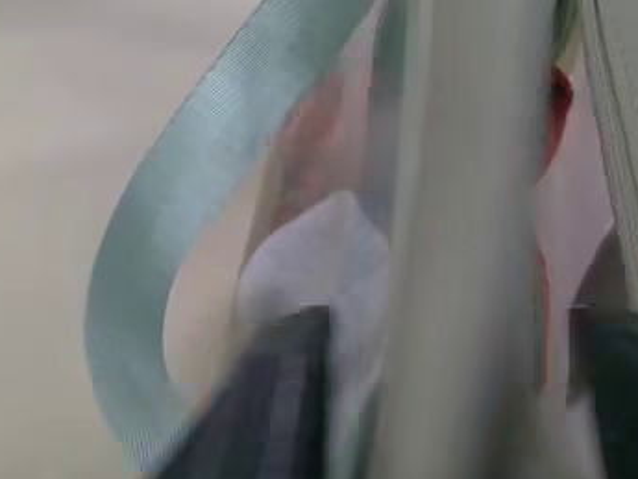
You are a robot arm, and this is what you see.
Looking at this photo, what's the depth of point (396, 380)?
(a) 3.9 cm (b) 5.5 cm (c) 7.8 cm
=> (c) 7.8 cm
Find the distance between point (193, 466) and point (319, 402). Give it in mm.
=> 15 mm
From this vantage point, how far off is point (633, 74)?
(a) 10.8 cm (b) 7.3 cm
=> (a) 10.8 cm
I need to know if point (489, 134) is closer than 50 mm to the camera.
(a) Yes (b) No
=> (b) No
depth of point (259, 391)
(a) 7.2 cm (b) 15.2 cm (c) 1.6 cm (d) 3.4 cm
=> (a) 7.2 cm
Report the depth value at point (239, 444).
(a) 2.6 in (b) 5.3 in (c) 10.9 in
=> (a) 2.6 in
